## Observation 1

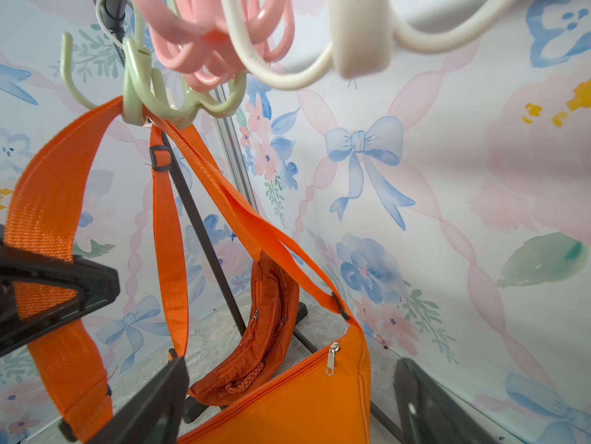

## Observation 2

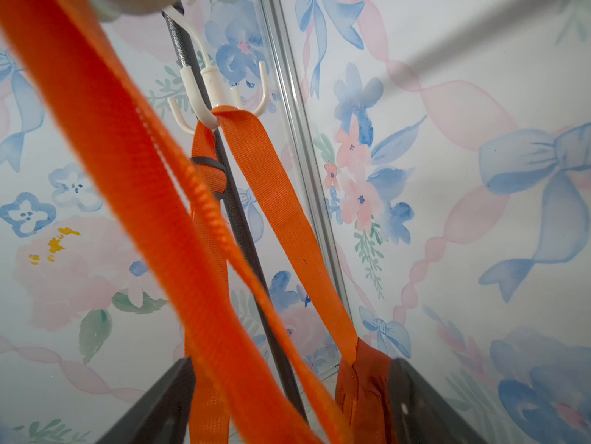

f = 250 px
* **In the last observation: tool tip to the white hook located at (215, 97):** 195 millimetres
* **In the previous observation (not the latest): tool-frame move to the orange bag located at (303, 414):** right 7 millimetres, down 204 millimetres and forward 100 millimetres
